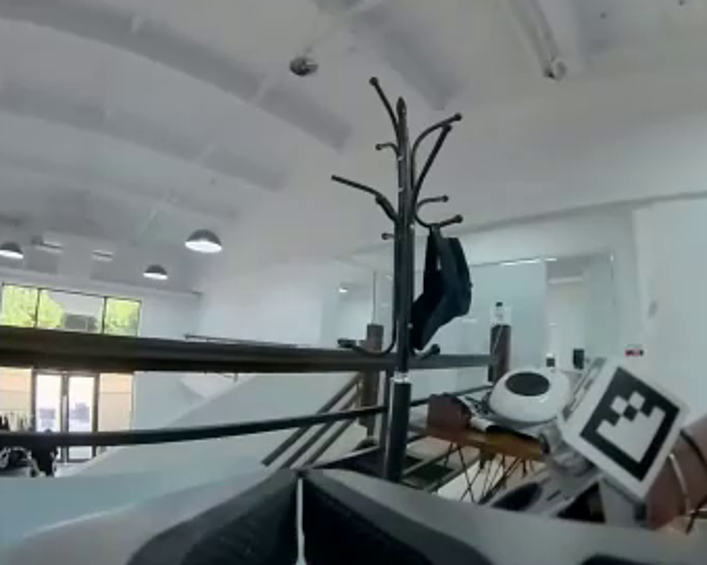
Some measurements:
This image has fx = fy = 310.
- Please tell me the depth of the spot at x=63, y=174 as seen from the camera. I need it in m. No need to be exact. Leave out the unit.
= 3.46
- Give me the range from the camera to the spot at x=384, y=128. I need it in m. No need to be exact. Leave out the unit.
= 3.74
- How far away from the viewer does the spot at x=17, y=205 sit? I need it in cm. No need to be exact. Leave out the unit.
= 367
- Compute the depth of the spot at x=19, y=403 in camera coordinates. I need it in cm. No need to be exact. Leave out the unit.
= 394
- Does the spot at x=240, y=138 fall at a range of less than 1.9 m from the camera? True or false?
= False
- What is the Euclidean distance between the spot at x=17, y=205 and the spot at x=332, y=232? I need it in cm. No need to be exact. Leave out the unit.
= 570
